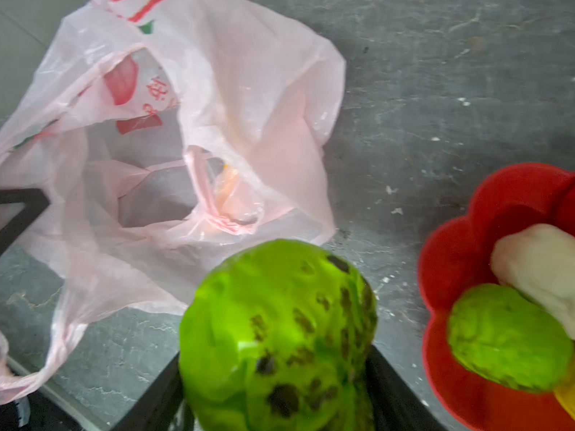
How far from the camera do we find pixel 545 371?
6.70 inches

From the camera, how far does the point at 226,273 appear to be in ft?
0.243

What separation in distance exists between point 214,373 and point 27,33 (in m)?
0.692

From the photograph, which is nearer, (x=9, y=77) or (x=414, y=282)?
(x=414, y=282)

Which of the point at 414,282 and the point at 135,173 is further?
the point at 135,173

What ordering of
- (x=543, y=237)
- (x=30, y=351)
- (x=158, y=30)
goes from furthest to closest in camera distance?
(x=30, y=351) > (x=543, y=237) > (x=158, y=30)

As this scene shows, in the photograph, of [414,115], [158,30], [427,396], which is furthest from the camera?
[414,115]

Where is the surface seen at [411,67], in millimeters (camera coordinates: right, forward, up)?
(153, 304, 171)

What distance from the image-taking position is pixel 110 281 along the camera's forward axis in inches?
8.18

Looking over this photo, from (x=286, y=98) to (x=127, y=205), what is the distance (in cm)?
27.6

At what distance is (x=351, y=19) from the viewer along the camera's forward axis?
0.332 meters

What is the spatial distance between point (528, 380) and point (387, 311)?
10.8 cm

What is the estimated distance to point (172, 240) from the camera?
29.4 cm

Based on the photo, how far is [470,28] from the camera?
0.983ft

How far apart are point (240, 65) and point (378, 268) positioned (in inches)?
8.99

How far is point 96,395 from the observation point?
30.4 centimetres

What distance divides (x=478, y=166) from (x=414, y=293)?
148mm

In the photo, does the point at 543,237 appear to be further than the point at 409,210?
No

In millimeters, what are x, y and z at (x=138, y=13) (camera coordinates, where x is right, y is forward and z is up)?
(-103, 166, 131)

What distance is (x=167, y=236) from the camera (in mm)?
292

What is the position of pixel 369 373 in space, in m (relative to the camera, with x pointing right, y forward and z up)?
(0.028, 0.085, -0.051)

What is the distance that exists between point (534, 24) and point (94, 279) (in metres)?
0.522

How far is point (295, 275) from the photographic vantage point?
72 mm
